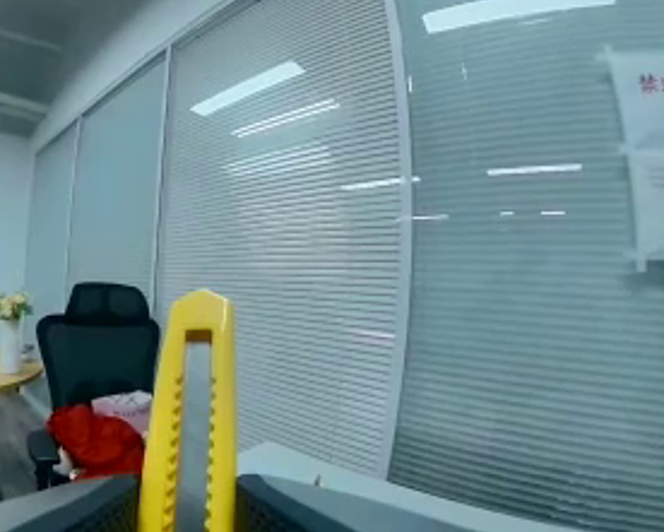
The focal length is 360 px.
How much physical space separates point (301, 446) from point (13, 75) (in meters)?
3.919

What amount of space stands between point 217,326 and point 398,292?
876mm

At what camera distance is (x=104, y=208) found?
1732 mm

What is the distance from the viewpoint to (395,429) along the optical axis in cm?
93.1

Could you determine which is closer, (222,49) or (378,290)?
(378,290)

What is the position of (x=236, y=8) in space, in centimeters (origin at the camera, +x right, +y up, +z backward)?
(-31.9, 108.9, -135.3)

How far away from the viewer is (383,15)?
104.8 cm

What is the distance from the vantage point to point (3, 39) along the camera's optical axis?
2.000 meters

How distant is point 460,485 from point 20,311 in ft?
5.147

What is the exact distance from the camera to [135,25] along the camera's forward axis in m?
1.746

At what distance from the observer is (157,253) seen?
4.747 feet

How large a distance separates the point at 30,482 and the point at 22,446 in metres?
0.518

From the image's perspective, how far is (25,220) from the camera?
247.1cm

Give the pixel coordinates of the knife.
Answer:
[179,525]

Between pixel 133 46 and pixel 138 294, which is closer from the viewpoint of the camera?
pixel 138 294

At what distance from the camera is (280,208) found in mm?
1169

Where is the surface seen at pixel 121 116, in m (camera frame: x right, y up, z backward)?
(-1.105, 0.875, -1.734)

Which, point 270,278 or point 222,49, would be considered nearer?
point 270,278
